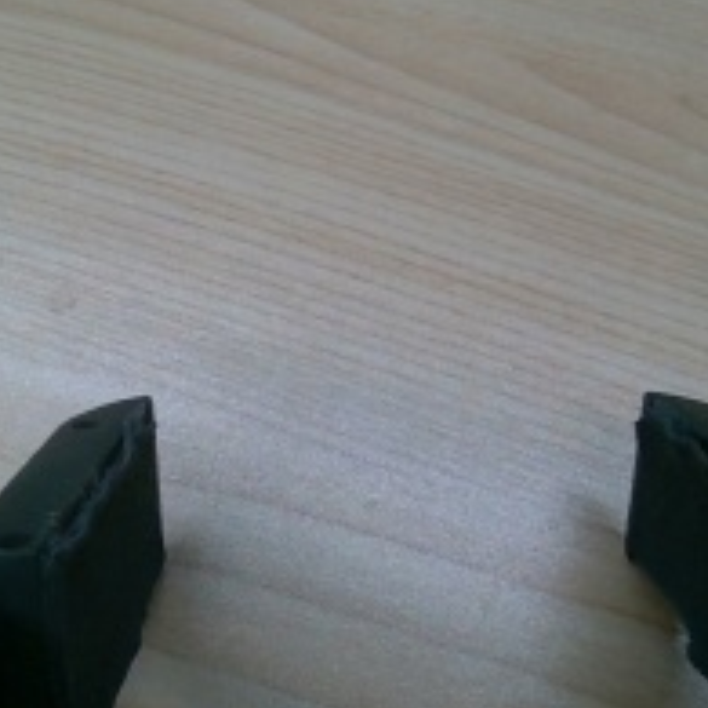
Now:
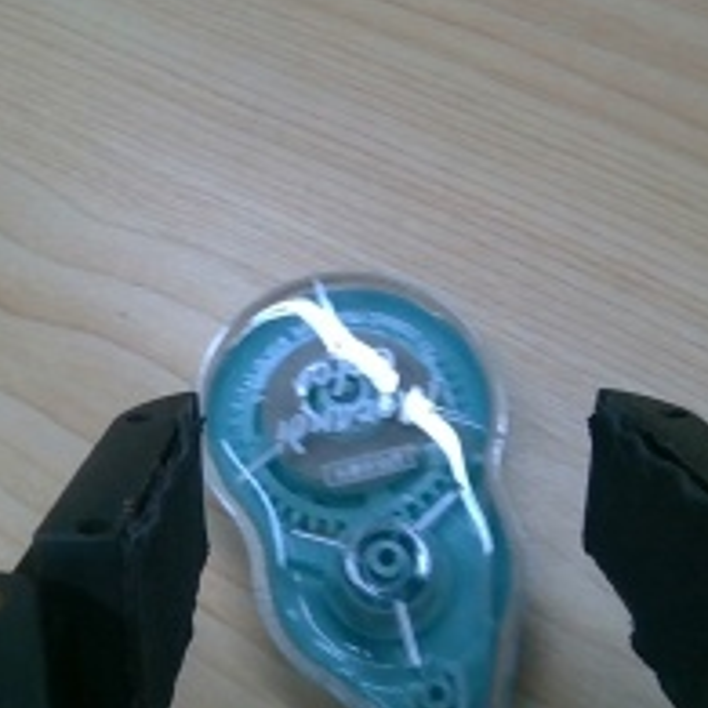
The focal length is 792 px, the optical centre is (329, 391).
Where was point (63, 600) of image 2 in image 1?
on the gripper
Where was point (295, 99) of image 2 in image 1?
out of view
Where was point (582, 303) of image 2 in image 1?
[13, 185]
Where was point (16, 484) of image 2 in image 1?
out of view
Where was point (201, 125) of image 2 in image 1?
out of view
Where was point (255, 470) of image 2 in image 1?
out of view
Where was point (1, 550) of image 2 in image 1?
out of view
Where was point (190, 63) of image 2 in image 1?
out of view
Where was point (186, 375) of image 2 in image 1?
out of view
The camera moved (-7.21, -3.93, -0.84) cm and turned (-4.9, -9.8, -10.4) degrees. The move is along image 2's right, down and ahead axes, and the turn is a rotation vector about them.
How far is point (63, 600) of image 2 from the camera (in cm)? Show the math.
Same point in image 1: it moves with the camera, so can't triangulate
Depth ≈ 6.8 cm
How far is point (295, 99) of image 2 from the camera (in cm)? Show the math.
Same point in image 1: out of view, so can't triangulate
Depth ≈ 18.1 cm
